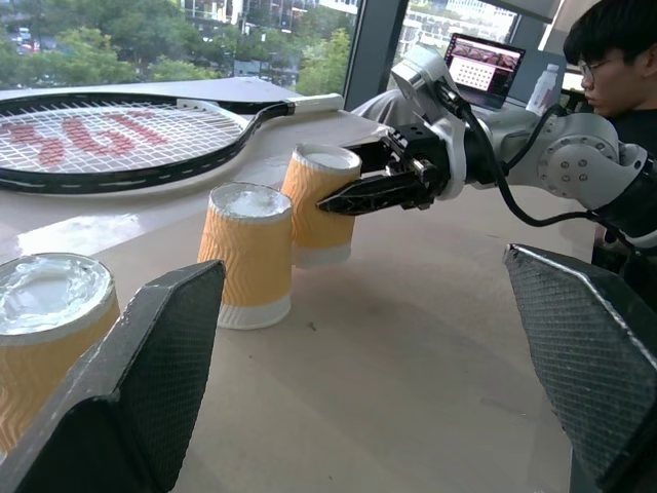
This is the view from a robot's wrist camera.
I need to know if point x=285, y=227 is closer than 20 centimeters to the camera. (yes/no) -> no
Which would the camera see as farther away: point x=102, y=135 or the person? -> the person
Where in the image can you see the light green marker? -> I don't see any light green marker in this image.
